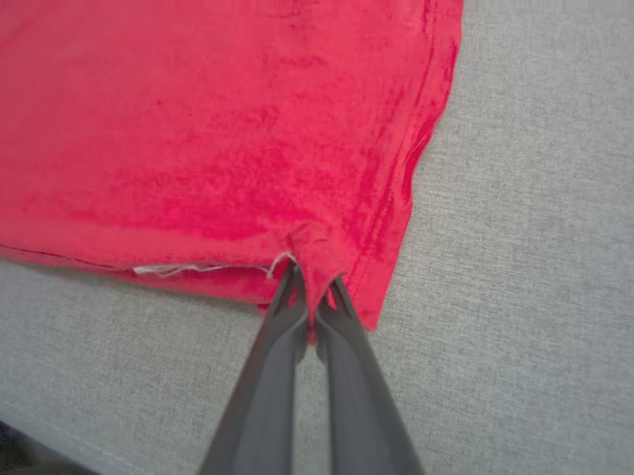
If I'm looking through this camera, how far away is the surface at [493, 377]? 14.2 cm.
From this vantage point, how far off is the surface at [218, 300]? 16.2 cm.
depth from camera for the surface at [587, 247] 15.7 cm.
